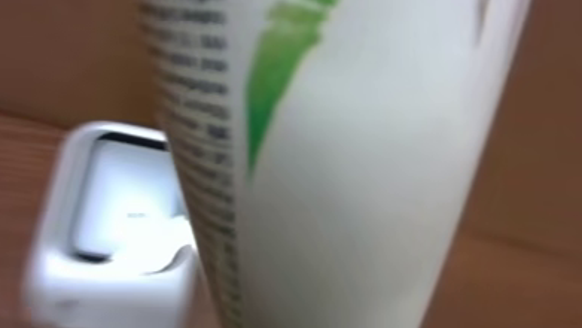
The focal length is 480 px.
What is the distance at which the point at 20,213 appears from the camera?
0.373 meters

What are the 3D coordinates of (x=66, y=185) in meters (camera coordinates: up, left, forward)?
(-0.014, 0.141, 0.309)

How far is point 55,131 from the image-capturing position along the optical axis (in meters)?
0.426

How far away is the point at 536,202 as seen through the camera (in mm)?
436

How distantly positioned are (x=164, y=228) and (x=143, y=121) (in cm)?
14.3

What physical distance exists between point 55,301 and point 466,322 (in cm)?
31.7

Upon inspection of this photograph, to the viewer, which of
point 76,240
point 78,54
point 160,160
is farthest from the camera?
point 78,54

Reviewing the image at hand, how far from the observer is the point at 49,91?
0.409 meters

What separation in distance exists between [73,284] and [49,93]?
0.620 feet

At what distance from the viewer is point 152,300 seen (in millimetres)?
300

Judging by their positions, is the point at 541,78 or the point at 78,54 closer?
the point at 541,78

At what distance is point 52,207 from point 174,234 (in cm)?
7.5

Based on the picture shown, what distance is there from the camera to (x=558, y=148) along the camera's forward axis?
15.23 inches

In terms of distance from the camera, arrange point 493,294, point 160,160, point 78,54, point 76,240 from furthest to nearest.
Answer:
point 493,294 > point 78,54 > point 160,160 > point 76,240

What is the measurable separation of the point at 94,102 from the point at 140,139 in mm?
114

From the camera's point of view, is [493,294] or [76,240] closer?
[76,240]

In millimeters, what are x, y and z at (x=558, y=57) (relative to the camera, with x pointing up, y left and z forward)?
(74, -186, 330)

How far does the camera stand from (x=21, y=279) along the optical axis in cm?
34.3

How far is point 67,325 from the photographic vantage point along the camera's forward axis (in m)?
0.323

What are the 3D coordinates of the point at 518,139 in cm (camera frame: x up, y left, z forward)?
(2.0, -18.6, 38.6)

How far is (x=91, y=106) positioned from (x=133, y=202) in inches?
5.59

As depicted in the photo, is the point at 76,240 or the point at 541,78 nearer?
the point at 76,240

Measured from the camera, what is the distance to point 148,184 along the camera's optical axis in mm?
319
